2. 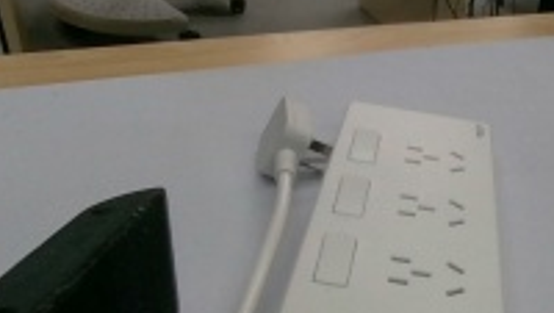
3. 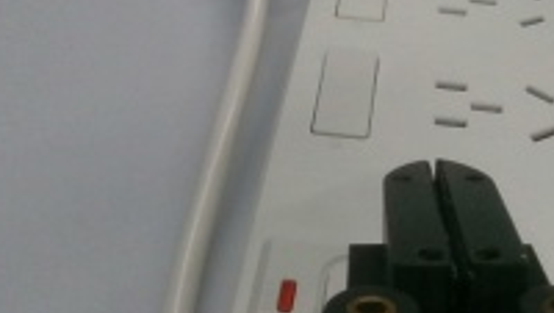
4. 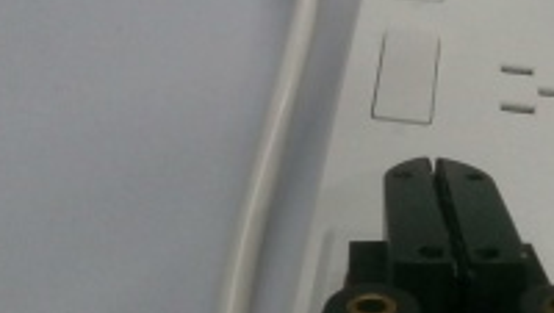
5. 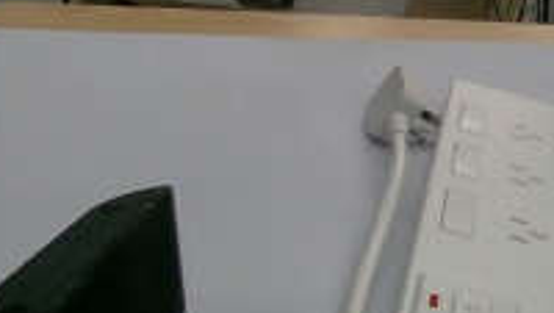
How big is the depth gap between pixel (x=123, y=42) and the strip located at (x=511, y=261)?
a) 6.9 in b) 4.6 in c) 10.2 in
a) 6.9 in
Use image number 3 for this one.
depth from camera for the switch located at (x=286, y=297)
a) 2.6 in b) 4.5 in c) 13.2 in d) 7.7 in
b) 4.5 in
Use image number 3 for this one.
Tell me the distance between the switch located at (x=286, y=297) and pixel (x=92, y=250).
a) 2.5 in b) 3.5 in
a) 2.5 in
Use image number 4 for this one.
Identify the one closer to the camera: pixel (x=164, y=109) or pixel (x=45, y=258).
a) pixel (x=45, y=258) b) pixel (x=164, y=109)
a) pixel (x=45, y=258)
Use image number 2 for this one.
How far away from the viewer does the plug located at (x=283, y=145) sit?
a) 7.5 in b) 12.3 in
b) 12.3 in
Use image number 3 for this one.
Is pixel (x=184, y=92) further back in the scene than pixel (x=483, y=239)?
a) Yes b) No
a) Yes
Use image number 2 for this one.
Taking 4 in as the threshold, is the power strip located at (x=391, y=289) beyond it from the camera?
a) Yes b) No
a) Yes
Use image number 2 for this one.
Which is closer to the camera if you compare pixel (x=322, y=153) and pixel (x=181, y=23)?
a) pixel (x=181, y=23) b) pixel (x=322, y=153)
b) pixel (x=322, y=153)
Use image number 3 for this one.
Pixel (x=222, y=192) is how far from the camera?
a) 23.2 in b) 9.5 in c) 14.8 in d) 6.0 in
d) 6.0 in
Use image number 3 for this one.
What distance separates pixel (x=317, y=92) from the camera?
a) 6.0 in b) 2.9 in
a) 6.0 in
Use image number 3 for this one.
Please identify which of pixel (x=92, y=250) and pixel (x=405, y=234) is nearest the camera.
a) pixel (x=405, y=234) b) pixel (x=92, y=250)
a) pixel (x=405, y=234)
